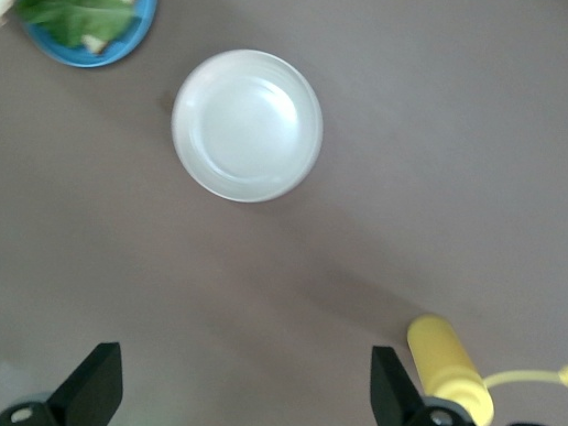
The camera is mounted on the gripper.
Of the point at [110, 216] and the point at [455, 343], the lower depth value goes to the point at [455, 343].
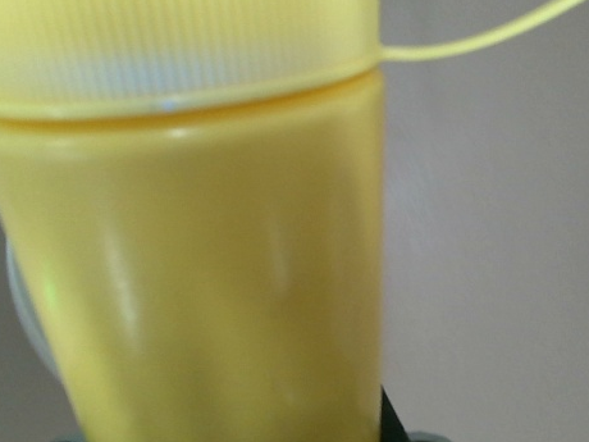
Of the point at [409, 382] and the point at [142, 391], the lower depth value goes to the point at [142, 391].
